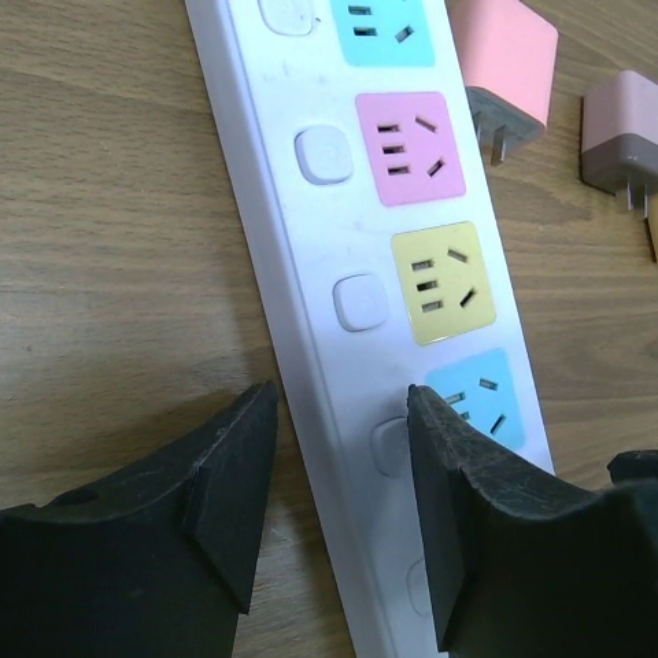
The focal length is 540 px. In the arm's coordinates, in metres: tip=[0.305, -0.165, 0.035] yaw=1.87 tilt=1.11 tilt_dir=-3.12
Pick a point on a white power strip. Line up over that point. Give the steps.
White power strip: pixel (339, 170)
Going straight down, the gripper lands at: (341, 395)
Gap right in the image ≈ -0.005 m
Gap up in the image ≈ 0.062 m
Image right, in the arm's axes = (cos(yaw), sin(yaw)) = (cos(1.87), sin(1.87)) = (-0.295, 0.956)
Image up, in the arm's axes = (-sin(yaw), cos(yaw)) = (-0.956, -0.295)
Move = gap right * image right + gap up * image up = -0.005 * (-0.295, 0.956) + 0.062 * (-0.956, -0.295) = (-0.058, -0.023) m
Target = tip + move = (0.305, -0.165) + (-0.058, -0.023) = (0.247, -0.188) m
Length of the move = sqrt((-0.058)^2 + (-0.023)^2) = 0.062 m
Lined up to begin with (within 0.02 m)? 0.062 >= 0.02, so no
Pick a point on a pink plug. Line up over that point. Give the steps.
Pink plug: pixel (506, 44)
Going straight down, the gripper lands at: (341, 395)
Gap right in the image ≈ 0.063 m
Gap up in the image ≈ 0.126 m
Image right, in the arm's axes = (cos(yaw), sin(yaw)) = (cos(1.87), sin(1.87)) = (-0.295, 0.956)
Image up, in the arm's axes = (-sin(yaw), cos(yaw)) = (-0.956, -0.295)
Move = gap right * image right + gap up * image up = 0.063 * (-0.295, 0.956) + 0.126 * (-0.956, -0.295) = (-0.139, 0.023) m
Target = tip + move = (0.305, -0.165) + (-0.139, 0.023) = (0.166, -0.142) m
Length of the move = sqrt((-0.139)^2 + 0.023^2) = 0.141 m
Lined up to begin with (within 0.02 m)? 0.141 >= 0.02, so no
